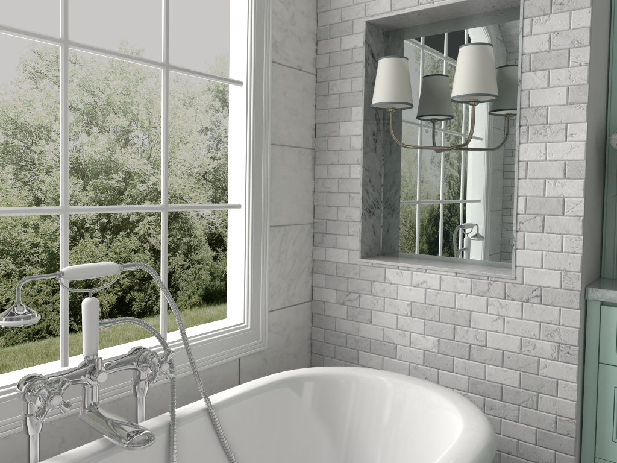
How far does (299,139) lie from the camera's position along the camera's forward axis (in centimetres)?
254

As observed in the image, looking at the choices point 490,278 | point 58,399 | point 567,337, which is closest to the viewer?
point 58,399

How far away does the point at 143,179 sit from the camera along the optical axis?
7795mm

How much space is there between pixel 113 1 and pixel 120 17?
0.72ft

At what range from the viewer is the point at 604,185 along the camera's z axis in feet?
7.22

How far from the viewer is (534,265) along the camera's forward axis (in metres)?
2.01

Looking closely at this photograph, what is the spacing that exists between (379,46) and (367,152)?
516 millimetres

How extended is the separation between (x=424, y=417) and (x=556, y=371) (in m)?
0.52

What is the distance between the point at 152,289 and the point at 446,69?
6.59 m

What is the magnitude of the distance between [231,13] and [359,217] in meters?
1.07

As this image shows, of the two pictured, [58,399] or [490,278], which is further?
[490,278]

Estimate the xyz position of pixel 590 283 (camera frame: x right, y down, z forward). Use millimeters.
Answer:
(1077, 285, 2042)

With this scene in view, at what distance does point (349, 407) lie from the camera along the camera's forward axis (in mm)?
2080

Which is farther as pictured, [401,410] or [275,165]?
[275,165]

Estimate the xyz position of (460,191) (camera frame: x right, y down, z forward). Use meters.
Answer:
(0.67, -0.08, 2.37)

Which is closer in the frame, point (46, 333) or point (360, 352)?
point (360, 352)

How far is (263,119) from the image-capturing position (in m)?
2.33

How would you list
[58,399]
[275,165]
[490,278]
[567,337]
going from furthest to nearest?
1. [275,165]
2. [490,278]
3. [567,337]
4. [58,399]

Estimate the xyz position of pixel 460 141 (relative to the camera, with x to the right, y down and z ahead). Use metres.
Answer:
(0.67, -0.30, 2.36)

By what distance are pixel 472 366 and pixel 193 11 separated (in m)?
7.69

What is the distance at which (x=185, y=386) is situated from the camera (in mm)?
2045

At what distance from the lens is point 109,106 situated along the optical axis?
733 cm

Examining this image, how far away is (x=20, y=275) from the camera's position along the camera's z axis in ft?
21.2
